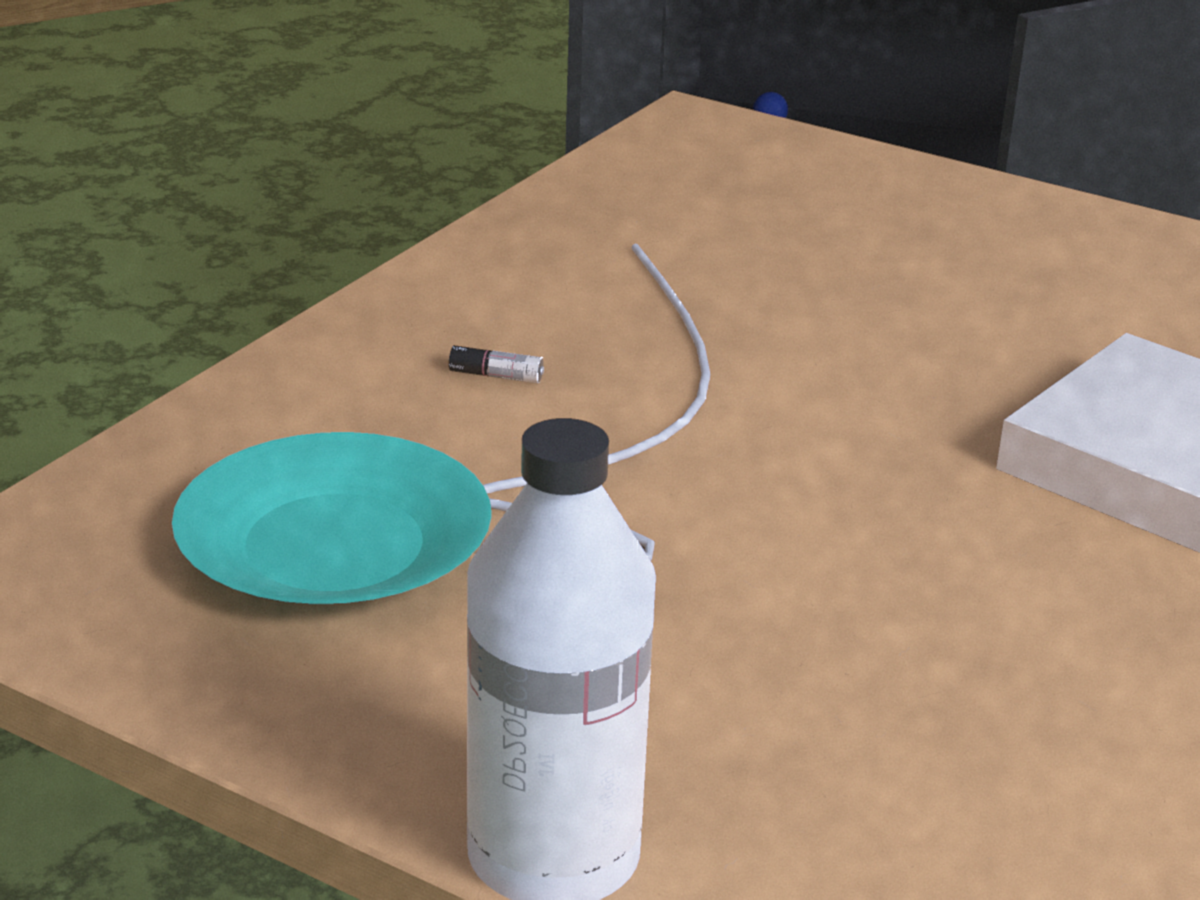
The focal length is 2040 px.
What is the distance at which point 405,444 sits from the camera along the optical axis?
1.008 m

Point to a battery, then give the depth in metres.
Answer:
[496, 364], 1.101 metres

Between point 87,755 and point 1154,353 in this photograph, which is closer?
point 87,755

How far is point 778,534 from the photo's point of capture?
3.234ft

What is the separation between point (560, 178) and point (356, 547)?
45.8 centimetres

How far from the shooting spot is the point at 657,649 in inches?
35.53

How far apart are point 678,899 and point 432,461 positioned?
0.304 meters

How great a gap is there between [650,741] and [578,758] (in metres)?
0.125

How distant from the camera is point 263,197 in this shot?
359.5 cm

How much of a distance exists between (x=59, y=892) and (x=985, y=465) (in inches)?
53.77

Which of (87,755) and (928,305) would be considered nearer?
(87,755)

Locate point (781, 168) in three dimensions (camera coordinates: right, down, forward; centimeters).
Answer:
(12.2, -18.9, 137.2)

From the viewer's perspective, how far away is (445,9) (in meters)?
4.485

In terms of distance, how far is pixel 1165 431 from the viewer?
1.022 meters

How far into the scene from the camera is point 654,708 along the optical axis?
2.843 feet

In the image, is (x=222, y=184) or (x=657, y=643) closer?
(x=657, y=643)

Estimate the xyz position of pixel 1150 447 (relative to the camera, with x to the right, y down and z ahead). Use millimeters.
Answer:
(272, -1, 1008)

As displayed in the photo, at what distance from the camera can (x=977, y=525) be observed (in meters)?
0.998
